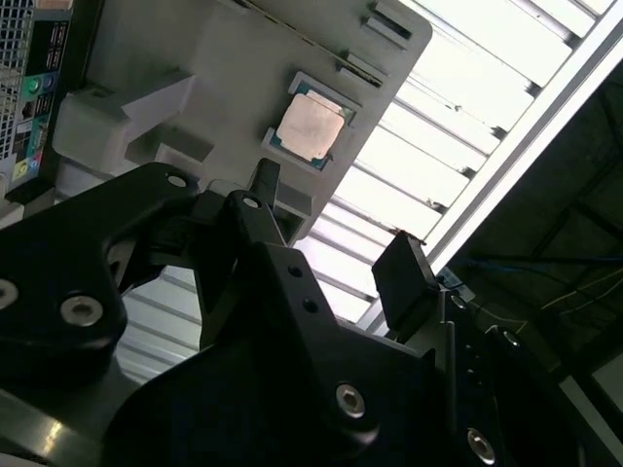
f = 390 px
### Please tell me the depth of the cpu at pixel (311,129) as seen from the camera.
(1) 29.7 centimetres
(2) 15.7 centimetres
(1)

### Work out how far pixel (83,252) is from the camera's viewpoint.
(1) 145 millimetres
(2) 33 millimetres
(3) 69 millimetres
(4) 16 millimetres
(3)

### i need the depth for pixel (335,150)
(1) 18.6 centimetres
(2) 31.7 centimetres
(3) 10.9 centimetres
(2)

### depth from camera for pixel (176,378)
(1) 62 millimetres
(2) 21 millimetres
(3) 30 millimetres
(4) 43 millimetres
(1)

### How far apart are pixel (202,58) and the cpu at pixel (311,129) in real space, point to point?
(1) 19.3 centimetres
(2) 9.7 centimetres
(2)

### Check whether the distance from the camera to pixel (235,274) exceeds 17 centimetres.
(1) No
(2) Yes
(1)

